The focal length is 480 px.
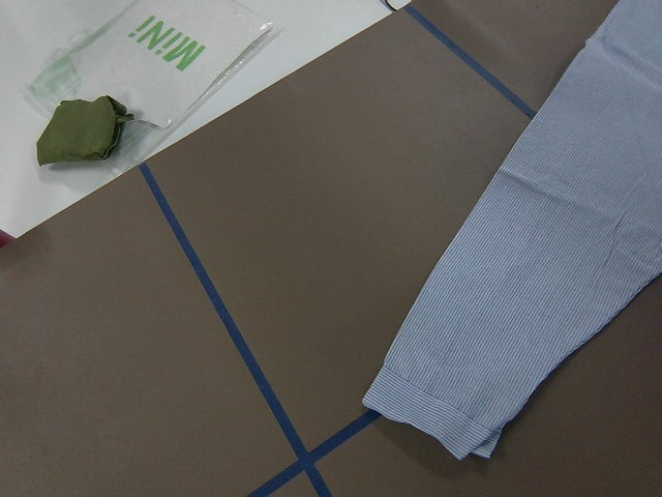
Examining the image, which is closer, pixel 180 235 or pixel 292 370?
pixel 292 370

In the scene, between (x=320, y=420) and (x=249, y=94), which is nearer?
(x=320, y=420)

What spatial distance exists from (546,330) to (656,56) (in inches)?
14.08

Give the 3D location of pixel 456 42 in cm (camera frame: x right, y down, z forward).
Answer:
(15.5, -25.9, 59.7)

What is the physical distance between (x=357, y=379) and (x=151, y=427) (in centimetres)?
20.1

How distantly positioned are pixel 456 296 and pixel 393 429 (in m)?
0.14

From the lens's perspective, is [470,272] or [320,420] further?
[470,272]

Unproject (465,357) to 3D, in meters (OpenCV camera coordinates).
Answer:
(0.122, 0.097, 0.438)

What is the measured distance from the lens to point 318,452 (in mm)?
427

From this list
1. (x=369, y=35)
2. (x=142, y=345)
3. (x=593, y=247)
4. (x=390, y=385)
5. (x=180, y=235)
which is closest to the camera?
(x=390, y=385)

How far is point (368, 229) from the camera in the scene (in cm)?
51.0

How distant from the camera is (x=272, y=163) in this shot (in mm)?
565

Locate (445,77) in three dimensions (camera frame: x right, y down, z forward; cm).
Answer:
(13.7, -20.9, 57.8)

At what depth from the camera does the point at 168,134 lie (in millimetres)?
739

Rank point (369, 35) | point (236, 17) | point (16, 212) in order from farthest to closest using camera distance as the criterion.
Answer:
point (236, 17), point (16, 212), point (369, 35)

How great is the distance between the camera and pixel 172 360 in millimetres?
482

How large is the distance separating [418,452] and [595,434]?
147 mm

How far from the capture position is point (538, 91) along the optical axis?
54.9 centimetres

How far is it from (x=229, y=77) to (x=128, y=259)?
0.38 metres

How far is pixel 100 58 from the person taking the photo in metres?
0.83

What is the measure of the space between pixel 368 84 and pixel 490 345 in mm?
343

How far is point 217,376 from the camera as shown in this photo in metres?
0.47

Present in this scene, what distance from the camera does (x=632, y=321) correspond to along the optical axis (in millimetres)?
432
